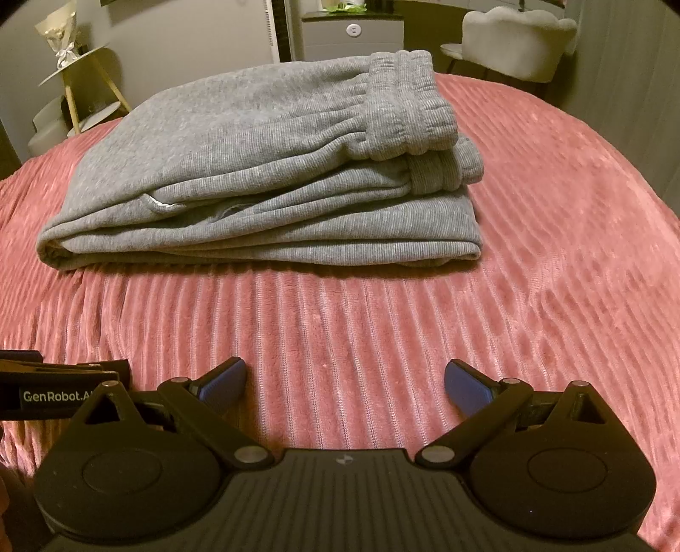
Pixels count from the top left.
Query: Estimate depth: the elastic waistband seen at (x=407, y=106). (in mm)
Result: 143
Query: Which is the far one, the grey pants seen at (x=264, y=178) or the ribbed pink bedspread seen at (x=552, y=254)?
Result: ribbed pink bedspread
Query: For this image, determine the depth of the spot at pixel (x=454, y=378). (in mm)
Result: 120
Query: What is the true 3D distance from the ribbed pink bedspread seen at (x=552, y=254) to the spot at pixel (x=454, y=378)? (in mm)
Result: 130
Query: Pick the nearer of the spot at pixel (x=328, y=276) and the spot at pixel (x=569, y=90).
Result: spot at pixel (x=328, y=276)
Query: I'm trying to tell which is farther from the camera, the spot at pixel (x=162, y=375) or the spot at pixel (x=532, y=54).
Result: spot at pixel (x=532, y=54)
Query: Please tell me the depth of the spot at pixel (x=154, y=188) as seen from the camera. (in mm)
Result: 153
Query: Please report the distance between the lens and the spot at pixel (x=332, y=327). (in mm)
Result: 158
